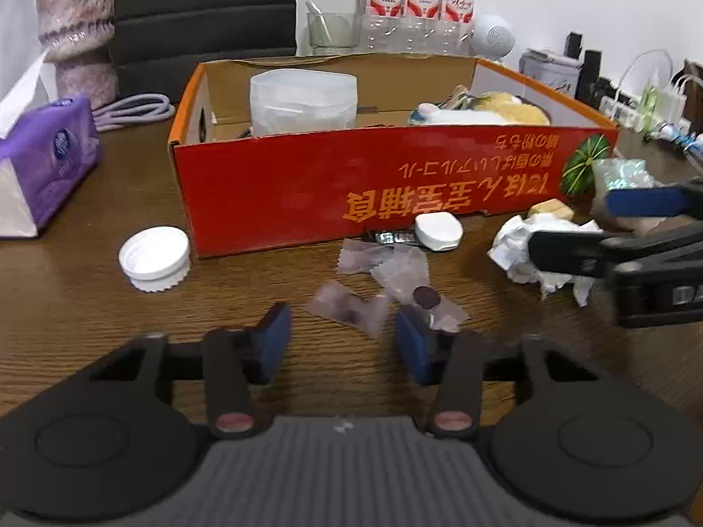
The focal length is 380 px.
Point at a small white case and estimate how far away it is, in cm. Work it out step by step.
Pixel: (440, 231)
Opposite edges: (414, 233), (463, 230)
Size in the image = sqrt((463 - 414)**2 + (233 - 230)**2) = 49 px
Real size ~ 3.0 cm
Distance from the camera = focal length * real size / size in the image = 380 * 3.0 / 49 = 23.3 cm
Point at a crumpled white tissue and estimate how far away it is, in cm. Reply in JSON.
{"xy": [517, 246], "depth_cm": 17.3}
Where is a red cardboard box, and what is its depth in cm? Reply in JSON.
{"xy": [347, 186], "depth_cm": 20.4}
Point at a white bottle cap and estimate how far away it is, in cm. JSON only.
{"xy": [154, 256], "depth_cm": 18.3}
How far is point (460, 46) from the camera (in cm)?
57.2
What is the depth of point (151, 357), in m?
0.081
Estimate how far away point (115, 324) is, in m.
0.162
